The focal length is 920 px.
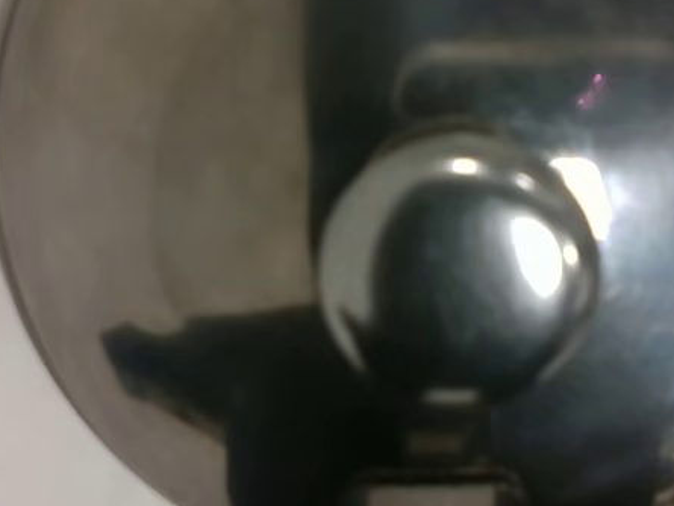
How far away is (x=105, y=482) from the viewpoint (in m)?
0.327

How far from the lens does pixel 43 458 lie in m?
0.329

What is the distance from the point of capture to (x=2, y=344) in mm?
313

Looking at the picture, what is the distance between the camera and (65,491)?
33.3 cm

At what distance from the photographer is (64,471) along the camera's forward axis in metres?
0.329

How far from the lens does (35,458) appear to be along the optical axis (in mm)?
330
